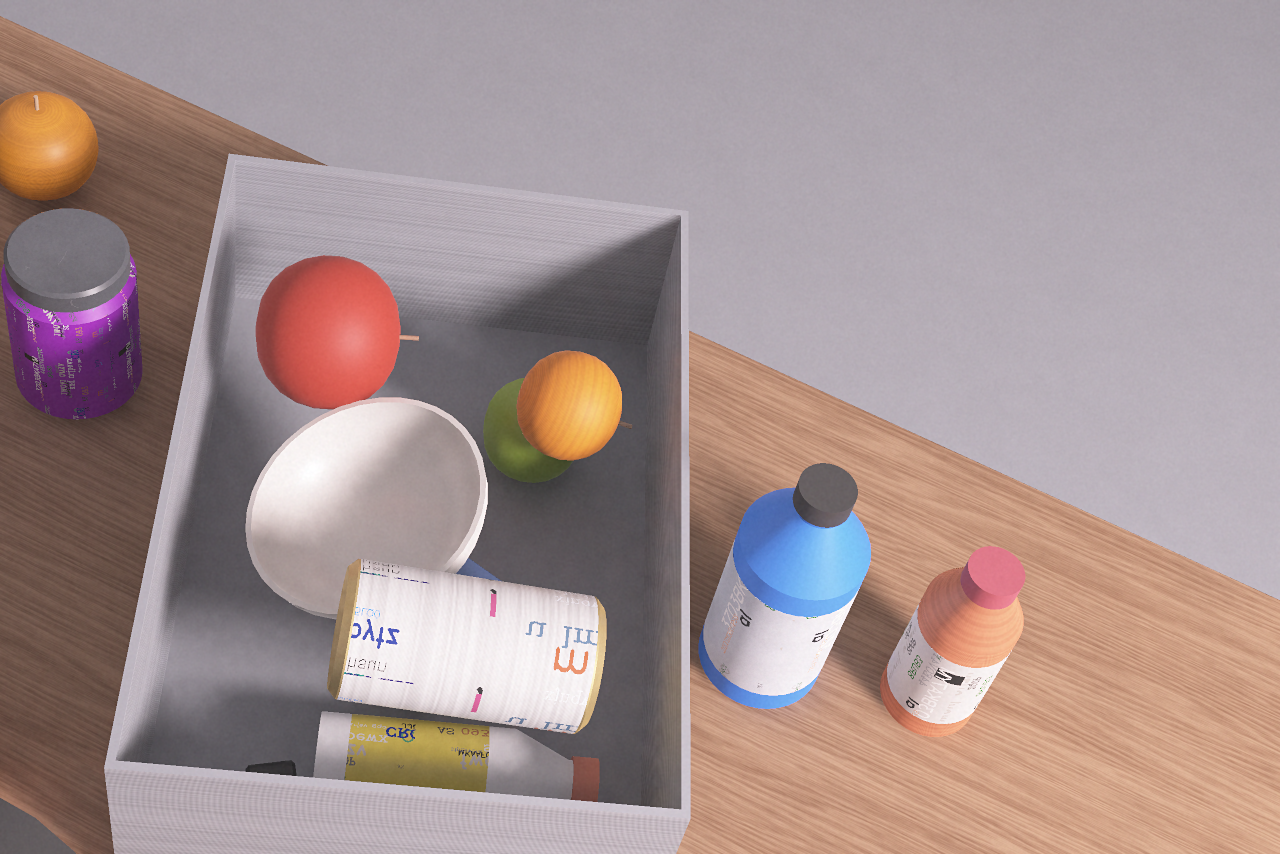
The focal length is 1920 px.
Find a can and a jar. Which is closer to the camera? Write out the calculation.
Can: at (467, 647), depth ≈ 87.5 cm
Jar: at (72, 313), depth ≈ 101.9 cm
Compare the depths: 87.5 < 101.9
Closer: can
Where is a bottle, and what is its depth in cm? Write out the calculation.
Location: (955, 644)
Opposite edges: (913, 616), (1002, 664)
Apparent size = √((1002 - 913)² + (664 - 616)²) = 101 px
Actual size ≈ 5.2 cm
Distance = focal length × actual size / apparent size = 1920 × 5.2 / 101 = 98.9 cm
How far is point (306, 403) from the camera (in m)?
1.002
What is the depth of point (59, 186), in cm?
115.7
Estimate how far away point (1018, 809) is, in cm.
103.8
